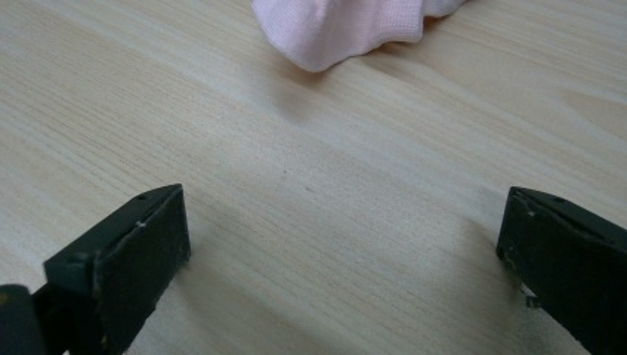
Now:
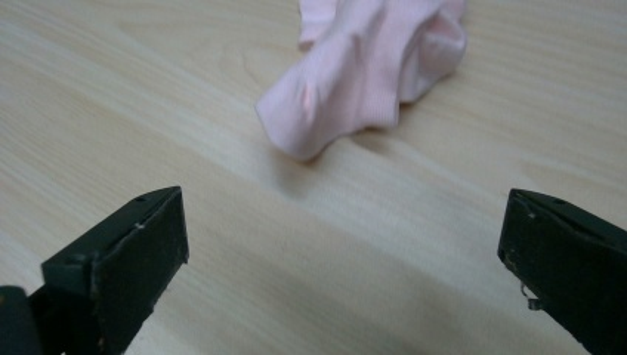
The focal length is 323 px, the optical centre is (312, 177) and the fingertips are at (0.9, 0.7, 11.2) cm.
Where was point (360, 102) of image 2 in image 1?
[376, 12]
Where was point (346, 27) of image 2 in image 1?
out of view
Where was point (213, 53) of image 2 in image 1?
out of view
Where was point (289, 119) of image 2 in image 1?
[294, 13]
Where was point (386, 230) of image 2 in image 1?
[406, 158]
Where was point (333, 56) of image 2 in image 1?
out of view
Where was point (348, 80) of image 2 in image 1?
out of view
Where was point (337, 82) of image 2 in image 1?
out of view
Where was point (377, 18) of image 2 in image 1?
out of view
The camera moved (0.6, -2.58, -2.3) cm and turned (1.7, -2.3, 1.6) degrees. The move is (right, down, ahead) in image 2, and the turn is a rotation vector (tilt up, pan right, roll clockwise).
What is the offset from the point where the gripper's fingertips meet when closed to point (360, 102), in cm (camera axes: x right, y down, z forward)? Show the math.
In image 1: (376, 12)
Lens distortion: small
Corrected for the turn = (376, 12) rotated by (-1.7, 2.3, -1.6) degrees = (384, 21)
Shift in y = 21 − 102 = -81 px
Pixels from centre = 21 − 177 = -156 px
Depth = (focal length × move down − pixels from centre × move ahead) ÷ shift = (323 × (-2.58) − (-156) × (-2.3)) ÷ (-81) = (-833.34 − 358.8) ÷ (-81) = -1192.14 ÷ (-81) = 14.7 cm
Right of the camera = (x − centre x) × depth ÷ focal length = (360 − 312) × 14.7 ÷ 323 = 2.2 cm
Down from the camera = (y − centre y) × depth ÷ focal length = (102 − 177) × 14.7 ÷ 323 = -3.4 cm
From the fingertips = (right, down, depth) − fingertips = (2.2, -3.4, 14.7) − (0.9, 0.7, 11.2) = (1.3, -4.1, 3.5) cm
Would the fingertips close on that exact spot? no
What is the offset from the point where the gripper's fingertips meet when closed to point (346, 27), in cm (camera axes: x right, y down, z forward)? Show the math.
In image 1: out of view, so can't triangulate
Estimated depth ≈ 13.5 cm
Right of the camera = (x − centre x) × depth ÷ focal length = (346 − 312) × 13.5 ÷ 323 = 1.4 cm
Down from the camera = (y − centre y) × depth ÷ focal length = (27 − 177) × 13.5 ÷ 323 = -6.3 cm
From the fingertips = (right, down, depth) − fingertips = (1.4, -6.3, 13.5) − (0.9, 0.7, 11.2) = (0.5, -7.0, 2.3) cm
Would the fingertips close on that exact spot? no
